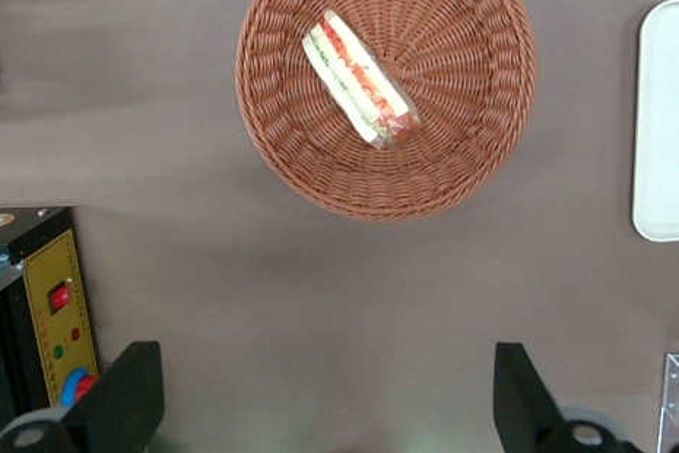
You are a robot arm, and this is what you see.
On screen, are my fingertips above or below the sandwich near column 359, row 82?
In the image, the fingertips are below the sandwich near column 359, row 82.
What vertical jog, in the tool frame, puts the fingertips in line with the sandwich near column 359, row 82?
Go 2.8 in up.
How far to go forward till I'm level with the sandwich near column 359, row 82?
Something like 14.3 in.
